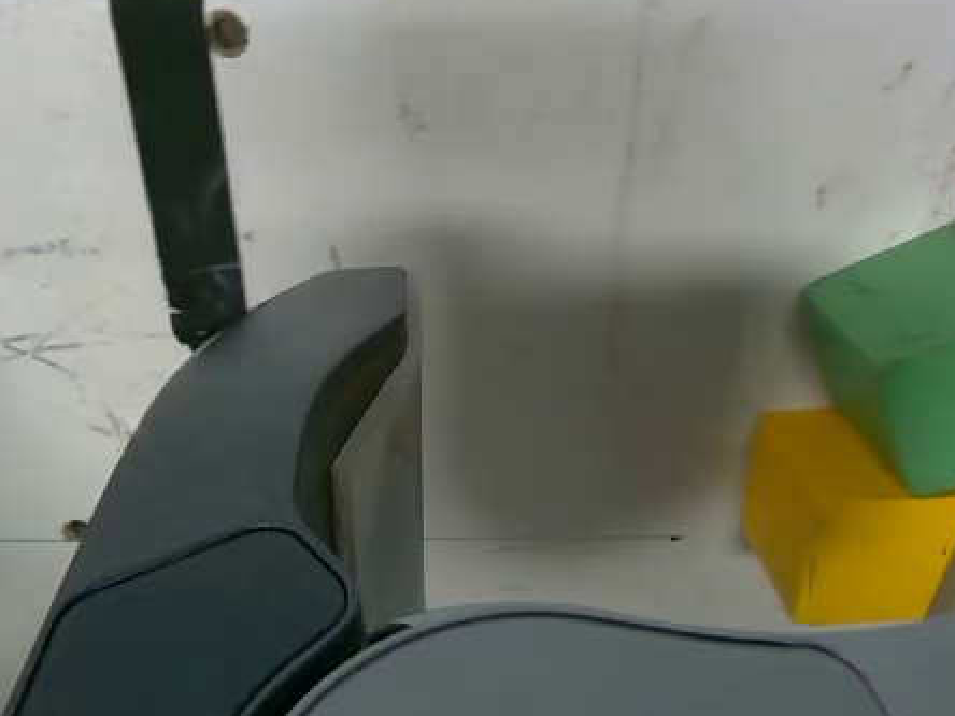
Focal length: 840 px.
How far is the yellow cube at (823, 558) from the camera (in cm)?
21.3
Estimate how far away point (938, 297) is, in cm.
18.2
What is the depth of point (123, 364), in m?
0.218
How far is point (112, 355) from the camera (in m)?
0.217
